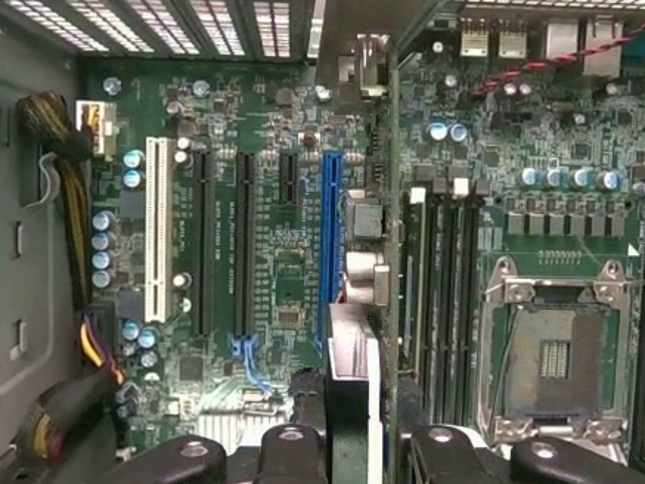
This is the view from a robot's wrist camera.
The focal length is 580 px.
Query: Which is more close to camera, the motherboard at pixel (279,288) or the gpu at pixel (352,408)?
Result: The gpu.
Query: What depth would a depth sensor at the camera report for the surface at (632,381)?
Result: ~301 millimeters.
Query: In this picture, how far from the camera is the surface at (45,70)?
Result: ~237 millimeters.
